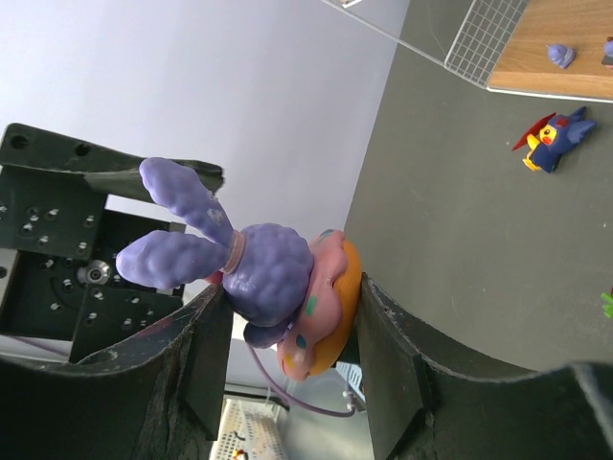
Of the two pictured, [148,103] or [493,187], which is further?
[148,103]

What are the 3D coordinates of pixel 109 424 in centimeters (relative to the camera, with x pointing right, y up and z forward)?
(-2.8, -2.7, 5.3)

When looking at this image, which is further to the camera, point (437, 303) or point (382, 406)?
point (437, 303)

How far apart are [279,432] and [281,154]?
2.080 ft

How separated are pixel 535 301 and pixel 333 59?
0.68 m

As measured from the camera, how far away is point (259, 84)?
0.80 m

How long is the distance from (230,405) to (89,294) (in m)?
0.81

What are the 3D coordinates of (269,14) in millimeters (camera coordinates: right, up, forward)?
(-78, 465, 793)

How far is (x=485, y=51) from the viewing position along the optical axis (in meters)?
0.49

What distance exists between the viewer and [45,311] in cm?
19.8

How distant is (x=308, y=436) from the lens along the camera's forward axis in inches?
29.28

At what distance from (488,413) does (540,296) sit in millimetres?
393

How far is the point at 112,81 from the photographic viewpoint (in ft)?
2.39

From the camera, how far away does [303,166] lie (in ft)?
2.79

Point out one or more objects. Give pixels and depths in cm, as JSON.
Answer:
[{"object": "purple bunny", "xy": [268, 273], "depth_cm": 11.8}]

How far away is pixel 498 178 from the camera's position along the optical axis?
0.47 metres

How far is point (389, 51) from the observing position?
87.1 cm

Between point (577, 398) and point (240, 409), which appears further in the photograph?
point (240, 409)
